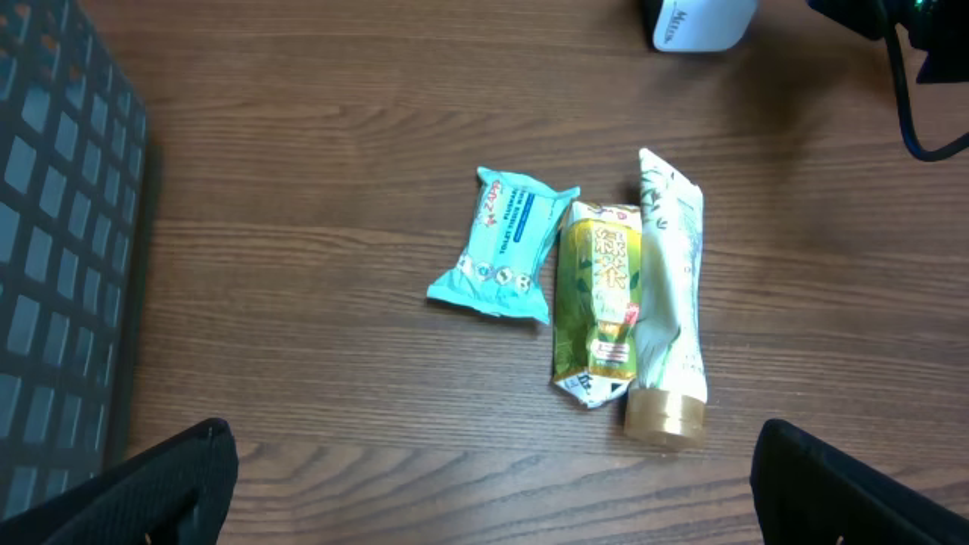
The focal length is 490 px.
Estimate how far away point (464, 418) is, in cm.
33.2
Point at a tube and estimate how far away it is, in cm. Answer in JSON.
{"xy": [668, 388], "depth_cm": 30.2}
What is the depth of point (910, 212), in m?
0.414
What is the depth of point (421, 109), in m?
0.438
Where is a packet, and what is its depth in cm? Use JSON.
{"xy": [489, 285], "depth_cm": 34.3}
